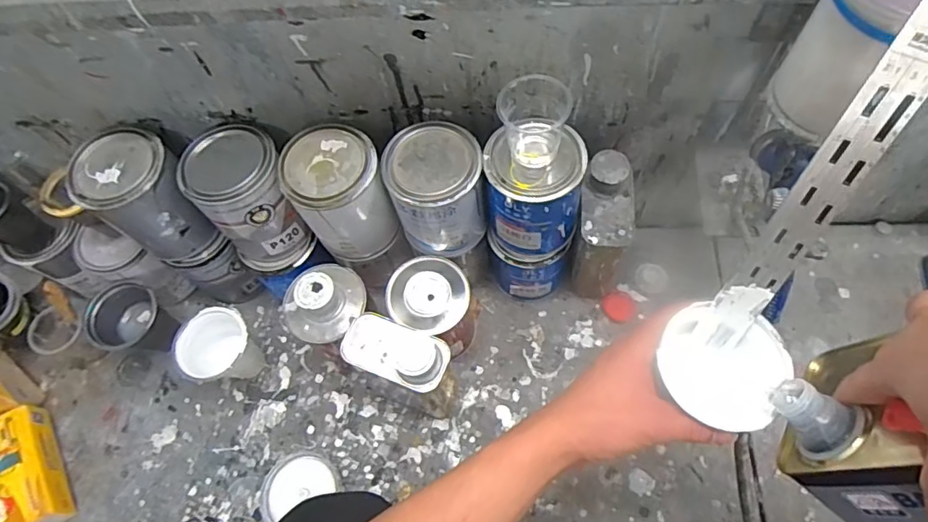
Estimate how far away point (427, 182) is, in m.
0.593
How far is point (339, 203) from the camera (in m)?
0.598
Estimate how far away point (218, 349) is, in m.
0.692
